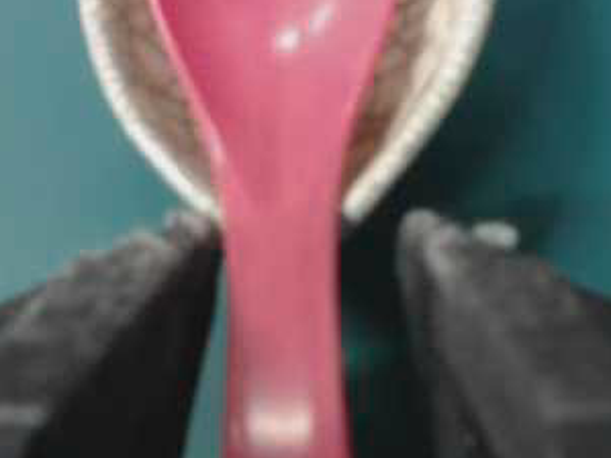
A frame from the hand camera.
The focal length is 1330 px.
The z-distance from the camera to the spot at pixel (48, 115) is 22.9cm.
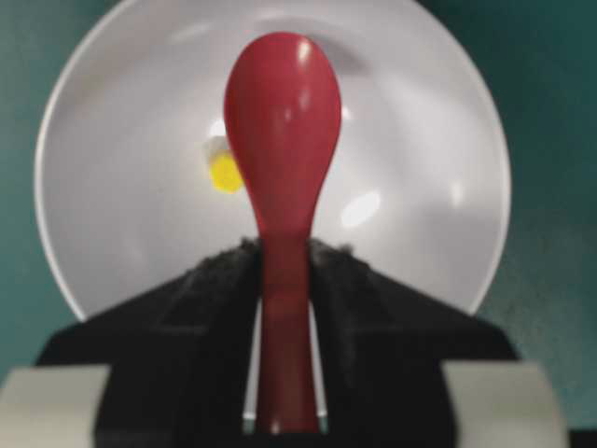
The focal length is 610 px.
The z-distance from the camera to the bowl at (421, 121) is 23.1cm.
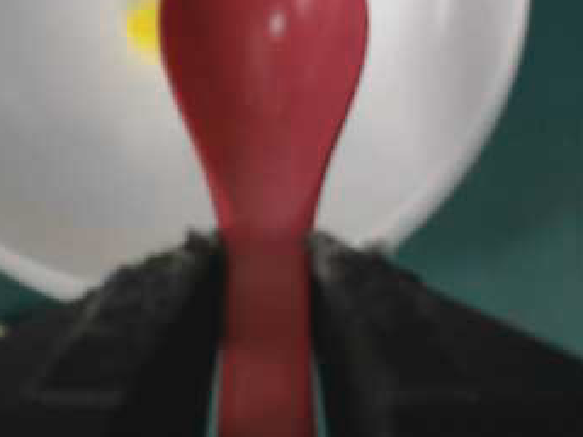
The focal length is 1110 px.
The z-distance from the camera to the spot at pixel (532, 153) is 31.9cm.
